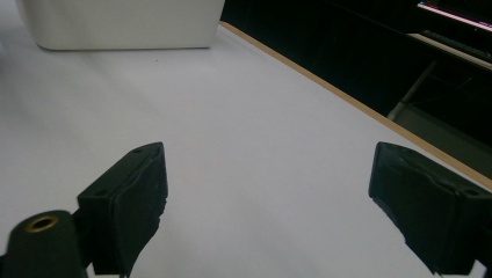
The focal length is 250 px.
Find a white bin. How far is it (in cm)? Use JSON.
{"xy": [71, 24], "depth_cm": 29.6}
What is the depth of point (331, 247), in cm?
20.5
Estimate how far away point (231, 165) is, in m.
0.245
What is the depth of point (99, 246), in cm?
6.1
